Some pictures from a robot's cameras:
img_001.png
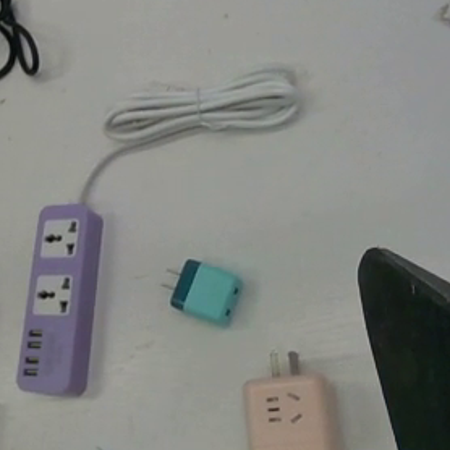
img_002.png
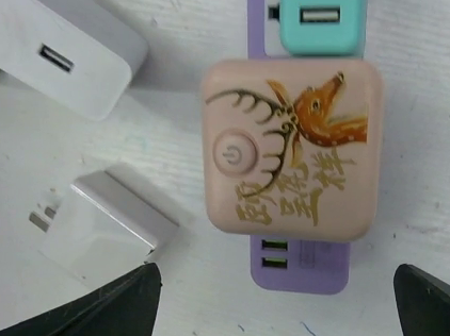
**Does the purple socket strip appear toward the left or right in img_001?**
Left

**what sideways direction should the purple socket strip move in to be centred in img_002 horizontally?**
Left

